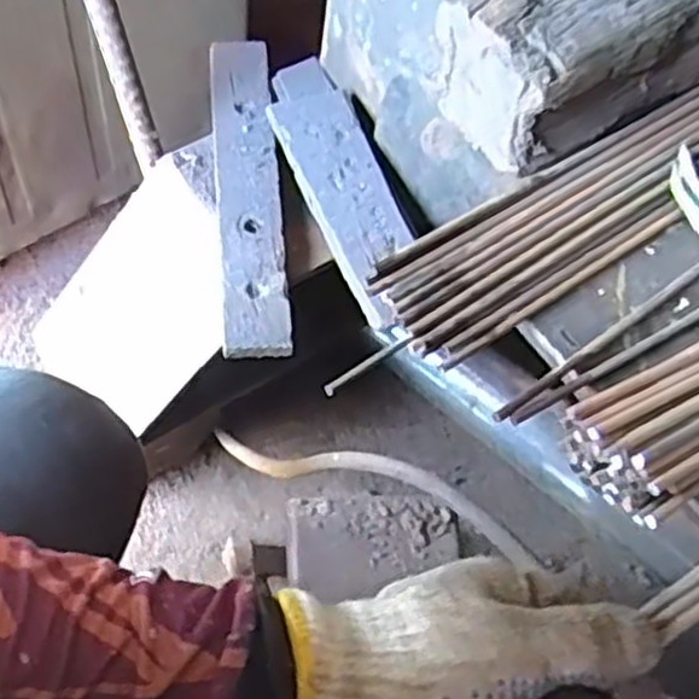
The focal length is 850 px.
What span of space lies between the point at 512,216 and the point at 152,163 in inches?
13.10

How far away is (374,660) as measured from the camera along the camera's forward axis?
32.6 cm

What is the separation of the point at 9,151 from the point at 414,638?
1.977 feet

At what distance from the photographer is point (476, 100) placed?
1.613ft

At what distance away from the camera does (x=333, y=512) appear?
0.503 m

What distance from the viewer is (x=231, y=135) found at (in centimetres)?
66.8

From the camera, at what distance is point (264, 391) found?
0.796 m

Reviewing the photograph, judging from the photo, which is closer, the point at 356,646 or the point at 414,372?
the point at 356,646

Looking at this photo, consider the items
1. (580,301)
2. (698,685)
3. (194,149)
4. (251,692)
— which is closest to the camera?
(251,692)

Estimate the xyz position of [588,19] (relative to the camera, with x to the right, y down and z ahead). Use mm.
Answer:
(121, -171, 465)

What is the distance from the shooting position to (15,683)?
0.973 ft

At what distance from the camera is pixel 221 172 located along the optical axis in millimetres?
653

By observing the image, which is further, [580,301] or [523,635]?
[580,301]

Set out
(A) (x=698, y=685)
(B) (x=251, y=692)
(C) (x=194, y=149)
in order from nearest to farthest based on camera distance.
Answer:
(B) (x=251, y=692) < (C) (x=194, y=149) < (A) (x=698, y=685)

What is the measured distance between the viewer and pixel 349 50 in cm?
66.3

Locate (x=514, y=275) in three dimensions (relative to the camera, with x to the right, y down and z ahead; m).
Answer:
(0.080, -0.037, 0.443)

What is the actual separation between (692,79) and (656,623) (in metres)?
0.330

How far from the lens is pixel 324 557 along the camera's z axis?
0.495 meters

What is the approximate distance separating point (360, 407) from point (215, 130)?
12.77 inches

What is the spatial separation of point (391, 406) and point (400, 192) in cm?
25.1

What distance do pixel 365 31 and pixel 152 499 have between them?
457 millimetres

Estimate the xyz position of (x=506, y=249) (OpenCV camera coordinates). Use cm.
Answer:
(7.8, -5.1, 45.1)

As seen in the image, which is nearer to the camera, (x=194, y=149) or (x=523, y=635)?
(x=523, y=635)
